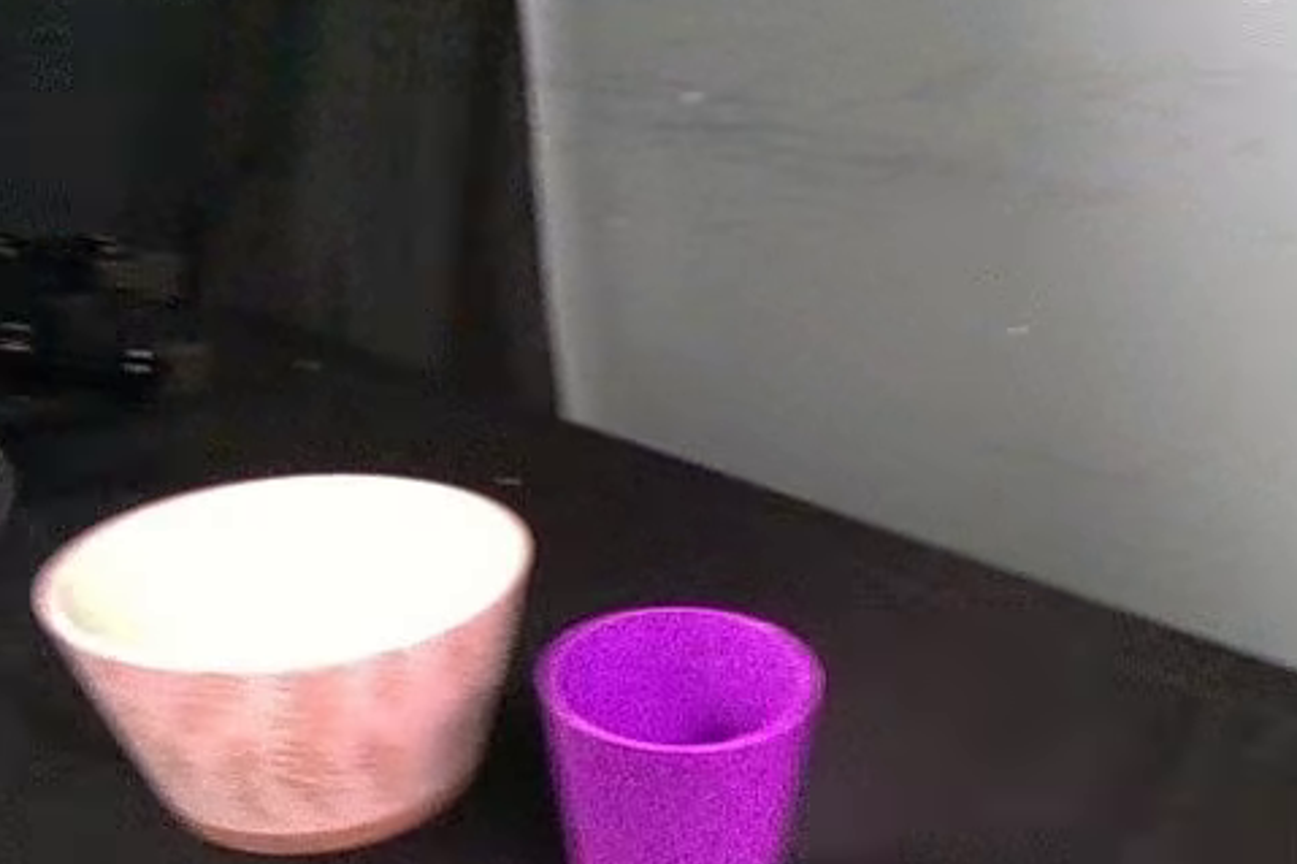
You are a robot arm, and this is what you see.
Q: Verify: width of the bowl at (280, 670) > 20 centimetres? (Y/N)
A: N
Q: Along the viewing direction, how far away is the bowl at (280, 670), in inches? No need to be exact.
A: Approx. 10 inches
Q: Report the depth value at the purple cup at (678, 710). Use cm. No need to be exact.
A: Approx. 30 centimetres
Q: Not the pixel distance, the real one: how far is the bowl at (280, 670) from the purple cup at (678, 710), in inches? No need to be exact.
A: Approx. 4 inches
